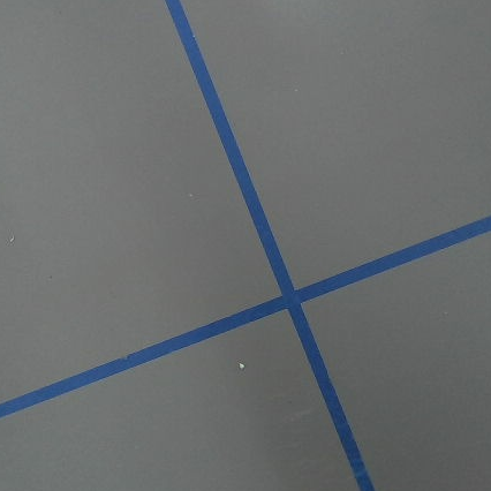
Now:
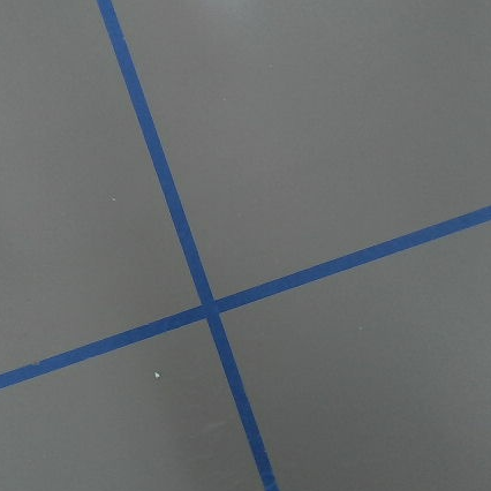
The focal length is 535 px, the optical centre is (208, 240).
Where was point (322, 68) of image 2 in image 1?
[394, 51]
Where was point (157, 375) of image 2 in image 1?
[241, 365]
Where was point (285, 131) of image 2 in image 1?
[359, 118]
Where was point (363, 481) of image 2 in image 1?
[455, 466]
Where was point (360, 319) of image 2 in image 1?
[445, 304]
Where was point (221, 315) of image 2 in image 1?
[303, 304]
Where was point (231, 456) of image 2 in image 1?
[319, 444]
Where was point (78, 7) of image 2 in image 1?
[148, 9]
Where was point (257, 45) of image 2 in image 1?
[327, 33]
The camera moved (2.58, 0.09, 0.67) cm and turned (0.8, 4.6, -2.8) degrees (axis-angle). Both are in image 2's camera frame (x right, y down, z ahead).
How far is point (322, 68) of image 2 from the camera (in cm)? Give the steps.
Match in image 1: (394, 51)
Lens distortion: small
Corrected for the turn = (394, 51) rotated by (-0.8, -4.6, 2.8) degrees = (355, 72)
Disparity in x = 355 - 322 = 33 px
Pixels from centre = 355 - 208 = 147 px
Depth = (focal length × move right - pixels from centre × move ahead) / disparity = (535 × 2.58 - 147 × 0.67) / 33 = (1380.3 - 98.49) / 33 = 1281.81 / 33 = 38.8 cm
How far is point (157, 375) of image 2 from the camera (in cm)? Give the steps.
Match in image 1: (241, 365)
Lens distortion: small
Corrected for the turn = (241, 365) rotated by (-0.8, -4.6, 2.8) degrees = (192, 373)
Disparity in x = 192 - 157 = 35 px
Pixels from centre = 192 - 208 = -16 px
Depth = (focal length × move right - pixels from centre × move ahead) / disparity = (535 × 2.58 - (-16) × 0.67) / 35 = (1380.3 - (-10.72)) / 35 = 1391.02 / 35 = 39.7 cm
